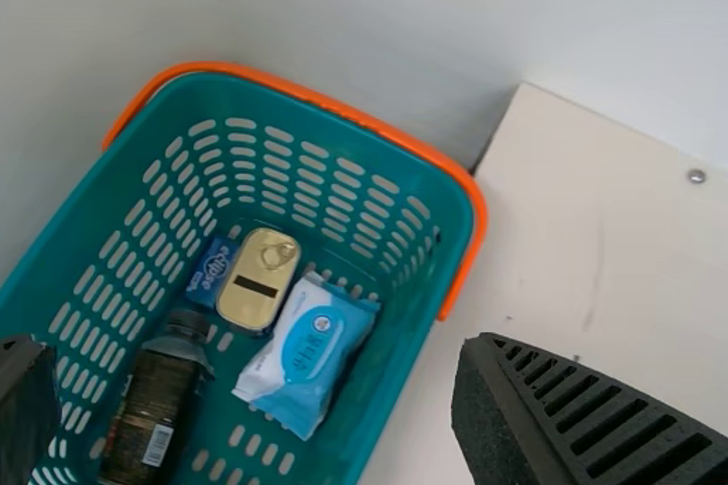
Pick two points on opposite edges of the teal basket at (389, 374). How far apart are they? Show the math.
True size ≈ 25.7 cm
Edge pixels: (12, 270), (376, 441)
Size in pixels = √((376 - 12)² + (441 - 270)²) = 402 px
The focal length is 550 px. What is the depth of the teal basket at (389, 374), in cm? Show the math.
Depth = focal length × true size / size in pixels = 550 × 25.7 / 402 = 35.2 cm
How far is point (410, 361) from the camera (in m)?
0.352
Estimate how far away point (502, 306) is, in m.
0.431
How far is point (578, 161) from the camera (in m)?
0.477
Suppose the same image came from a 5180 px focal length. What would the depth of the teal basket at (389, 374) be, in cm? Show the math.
Depth = focal length × true size / size in pixels = 5180 × 25.7 / 402 = 331.2 cm
